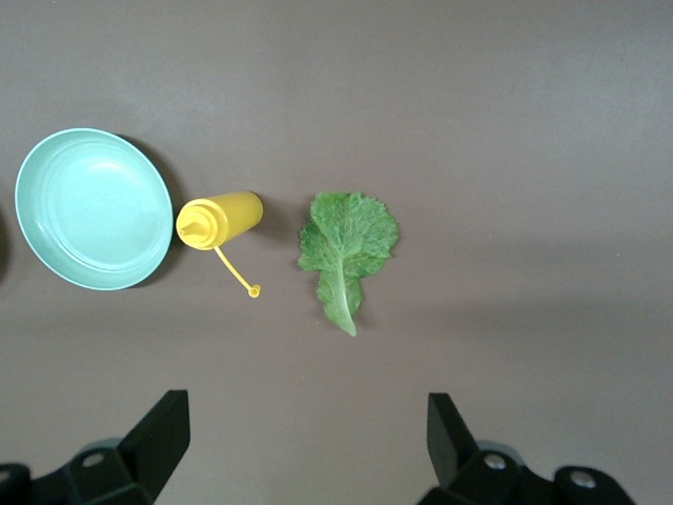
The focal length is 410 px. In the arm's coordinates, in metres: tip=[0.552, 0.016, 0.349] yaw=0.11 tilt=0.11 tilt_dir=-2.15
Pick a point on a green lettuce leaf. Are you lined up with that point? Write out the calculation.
Green lettuce leaf: pixel (349, 237)
Spot straight below the gripper: (346, 248)
Gap right in the picture ≈ 0.004 m
Gap up in the picture ≈ 0.014 m
Picture right, in the arm's axes = (cos(yaw), sin(yaw)) = (cos(0.11), sin(0.11)) = (0.994, 0.110)
Picture up, in the arm's axes = (-sin(yaw), cos(yaw)) = (-0.110, 0.994)
Move = gap right × picture right + gap up × picture up = 0.004 × (0.994, 0.110) + 0.014 × (-0.110, 0.994) = (0.002, 0.014) m
Target = tip + move = (0.552, 0.016) + (0.002, 0.014) = (0.554, 0.030) m
Distance to move = √(0.002² + 0.014²) = 0.014 m
Lined up (within 0.02 m)? 0.014 < 0.02, so yes
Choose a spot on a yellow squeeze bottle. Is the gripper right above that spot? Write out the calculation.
Yellow squeeze bottle: pixel (208, 221)
Spot straight below the gripper: (346, 248)
Gap right in the picture ≈ -0.116 m
Gap up in the picture ≈ 0.049 m
Picture right, in the arm's axes = (cos(yaw), sin(yaw)) = (cos(0.11), sin(0.11)) = (0.994, 0.110)
Picture up, in the arm's axes = (-sin(yaw), cos(yaw)) = (-0.110, 0.994)
Move = gap right × picture right + gap up × picture up = -0.116 × (0.994, 0.110) + 0.049 × (-0.110, 0.994) = (-0.121, 0.036) m
Target = tip + move = (0.552, 0.016) + (-0.121, 0.036) = (0.431, 0.052) m
Distance to move = √((-0.121)² + 0.036²) = 0.126 m
Lined up (within 0.02 m)? 0.126 ≥ 0.02, so no
